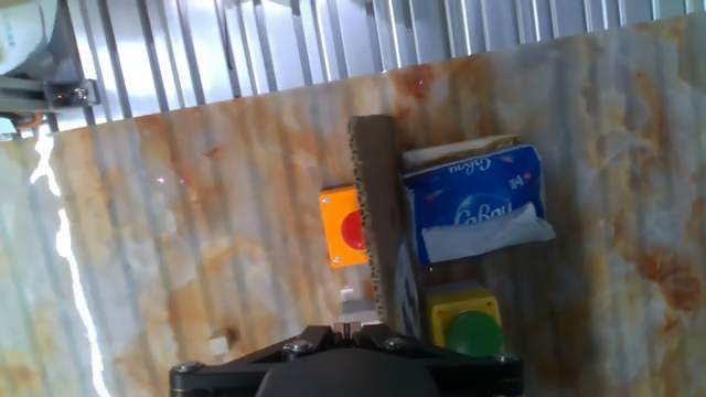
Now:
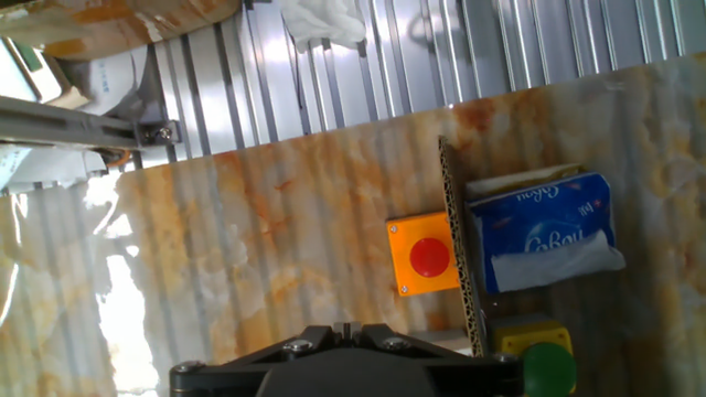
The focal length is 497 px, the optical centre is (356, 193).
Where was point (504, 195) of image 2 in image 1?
[437, 167]
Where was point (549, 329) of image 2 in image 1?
[479, 297]
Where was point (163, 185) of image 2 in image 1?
[82, 150]
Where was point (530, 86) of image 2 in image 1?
[469, 53]
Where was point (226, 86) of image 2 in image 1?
[147, 43]
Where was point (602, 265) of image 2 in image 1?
[532, 236]
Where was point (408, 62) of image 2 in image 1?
[345, 22]
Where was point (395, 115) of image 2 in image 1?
[330, 79]
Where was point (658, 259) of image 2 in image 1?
[587, 229]
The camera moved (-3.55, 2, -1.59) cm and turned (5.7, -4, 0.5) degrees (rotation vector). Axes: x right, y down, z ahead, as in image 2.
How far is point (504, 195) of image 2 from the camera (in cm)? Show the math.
Same point in image 1: (437, 167)
Lens distortion: small
Without the rotation = (437, 167) rotated by (-5.7, 4, -0.5) degrees = (473, 216)
Disparity in x = 473 - 504 = -31 px
Pixels from centre = 473 - 356 = 117 px
Depth = (focal length * move right - pixels from centre * move ahead) / disparity = (497 * (-3.55) - 117 * (-1.59)) / (-31) = (-1764.35 - (-186.03)) / (-31) = -1578.32 / (-31) = 50.9 cm
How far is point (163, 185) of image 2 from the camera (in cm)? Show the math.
Same point in image 1: (82, 150)
Lens distortion: small
Without the rotation = (82, 150) rotated by (-5.7, 4, -0.5) degrees = (126, 202)
Disparity in x = 126 - 163 = -37 px
Pixels from centre = 126 - 356 = -230 px
Depth = (focal length * move right - pixels from centre * move ahead) / disparity = (497 * (-3.55) - (-230) * (-1.59)) / (-37) = (-1764.35 - 365.7) / (-37) = -2130.05 / (-37) = 57.6 cm
